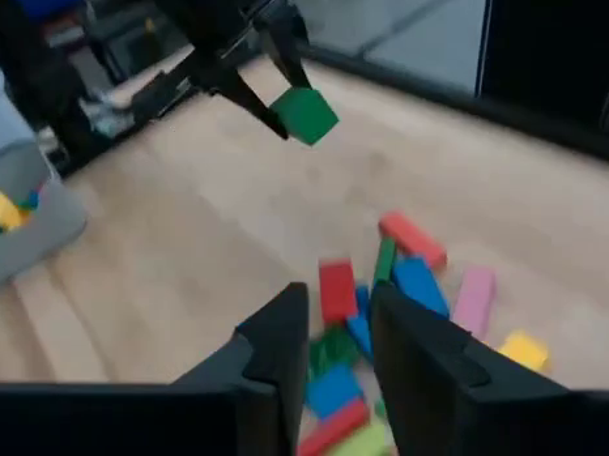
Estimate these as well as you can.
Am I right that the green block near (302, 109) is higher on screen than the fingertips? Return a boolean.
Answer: true
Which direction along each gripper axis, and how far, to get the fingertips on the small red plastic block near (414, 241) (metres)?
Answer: right by 0.097 metres; down by 0.105 metres; forward by 0.279 metres
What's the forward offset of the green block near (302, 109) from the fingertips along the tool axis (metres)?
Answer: about 0.231 metres
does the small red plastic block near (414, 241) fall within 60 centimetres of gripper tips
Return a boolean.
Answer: true
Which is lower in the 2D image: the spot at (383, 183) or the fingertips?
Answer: the fingertips
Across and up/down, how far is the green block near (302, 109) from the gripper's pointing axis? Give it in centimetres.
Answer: left by 1.2 centimetres; up by 2.4 centimetres
